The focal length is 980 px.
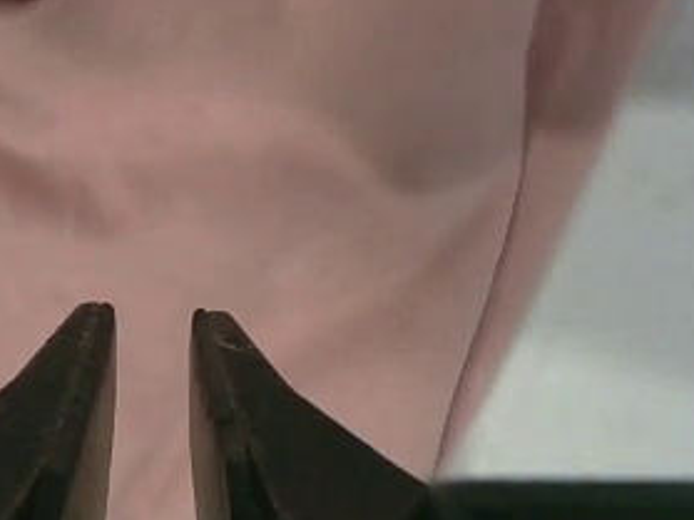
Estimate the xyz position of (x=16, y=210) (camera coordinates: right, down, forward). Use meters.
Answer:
(-0.073, -0.011, 0.209)

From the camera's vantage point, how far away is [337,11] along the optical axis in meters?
0.16

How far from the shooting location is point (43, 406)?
0.319ft

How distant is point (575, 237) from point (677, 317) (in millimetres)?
25

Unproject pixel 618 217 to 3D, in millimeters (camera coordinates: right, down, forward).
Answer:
(48, -8, 189)

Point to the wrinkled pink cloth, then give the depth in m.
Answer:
(128, 110), 0.185 m

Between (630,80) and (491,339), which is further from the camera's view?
(491,339)

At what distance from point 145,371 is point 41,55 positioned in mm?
87

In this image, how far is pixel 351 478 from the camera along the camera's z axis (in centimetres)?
8.4

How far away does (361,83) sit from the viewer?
6.71 inches

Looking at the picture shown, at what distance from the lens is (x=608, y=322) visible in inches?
8.01

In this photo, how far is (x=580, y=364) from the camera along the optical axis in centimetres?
21.2

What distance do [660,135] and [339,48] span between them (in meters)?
0.06

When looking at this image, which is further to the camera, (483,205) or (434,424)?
(434,424)

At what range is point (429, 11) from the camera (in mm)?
162

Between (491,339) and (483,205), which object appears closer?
(483,205)

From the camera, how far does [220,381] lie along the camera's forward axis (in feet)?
0.36

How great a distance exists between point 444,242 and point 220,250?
46 mm
